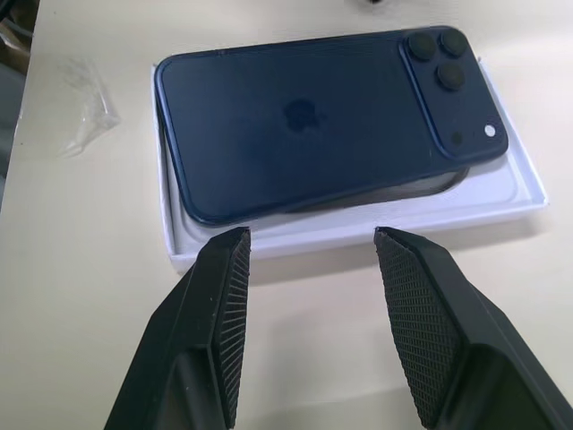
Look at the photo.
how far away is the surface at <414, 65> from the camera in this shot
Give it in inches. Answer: 6.7 inches.
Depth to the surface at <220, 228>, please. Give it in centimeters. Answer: 14.1 centimeters or so.
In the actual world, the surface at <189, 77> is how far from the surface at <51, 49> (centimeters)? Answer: I'd say 8.6 centimeters.
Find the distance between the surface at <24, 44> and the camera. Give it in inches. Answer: The surface at <24, 44> sits about 7.0 inches away.
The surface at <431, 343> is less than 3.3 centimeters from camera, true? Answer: No
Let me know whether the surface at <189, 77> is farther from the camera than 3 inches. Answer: Yes
